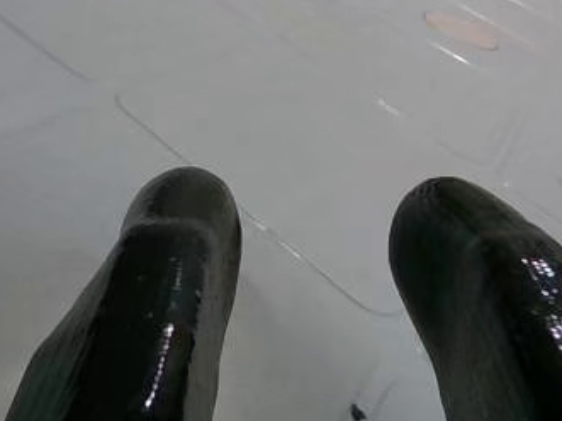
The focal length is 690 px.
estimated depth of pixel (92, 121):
8.0 in
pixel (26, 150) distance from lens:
7.1 in
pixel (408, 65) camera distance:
13.3 in
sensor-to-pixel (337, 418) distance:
5.6 in
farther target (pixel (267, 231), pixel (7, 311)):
Pixel (267, 231)
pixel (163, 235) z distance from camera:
3.0 in
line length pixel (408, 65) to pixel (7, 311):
9.9 in
